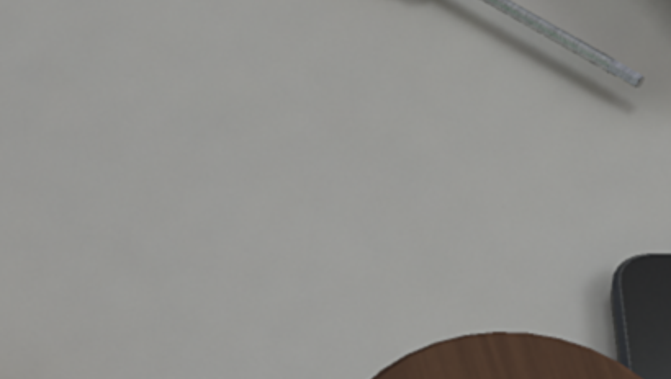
I'm trying to tell which is farther from the camera, the surface at (x=77, y=115) or the surface at (x=439, y=358). -> surface at (x=77, y=115)
I want to know how far the surface at (x=643, y=298) is from the camera. I need it in m. Number only. -> 0.438
How much distance separates the camera from the surface at (x=125, y=316)? I need it in m. Number only. -> 0.450
What depth does the camera see the surface at (x=637, y=263) at? I need it in m. Number only. -> 0.446
Can you tell how far the surface at (x=383, y=20) is from the camera? I need it in m. Number only. -> 0.519
More than 0.16 meters between the camera and the surface at (x=499, y=347)? -> yes
Let me check the distance from the surface at (x=383, y=20) to the surface at (x=499, y=347). I need it in m. Number only. -> 0.224
